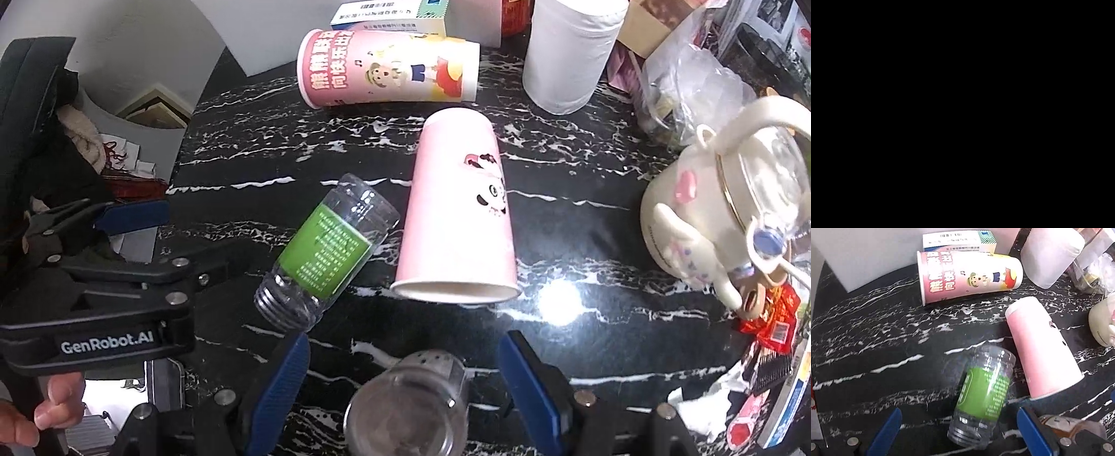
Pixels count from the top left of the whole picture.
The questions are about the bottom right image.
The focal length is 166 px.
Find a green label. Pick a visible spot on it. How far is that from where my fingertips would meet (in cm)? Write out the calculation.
Where the fingertips would meet: at (959, 403), depth: about 13.1 cm
Green label: at (983, 396), depth: about 19.0 cm
Forward = object depth - fingertip depth = 19.0 - 13.1 = 5.9 cm
Right of the fingertips: about 2.8 cm
Down from the fingertips: about 0.8 cm
Straight-line distance = sqrt(forward^2 + right^2 + down^2) = sqrt(5.9^2 + 2.8^2 + 0.8^2) = 6.6 cm
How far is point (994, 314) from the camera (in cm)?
27.1
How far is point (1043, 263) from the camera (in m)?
0.23
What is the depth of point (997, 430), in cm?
23.7
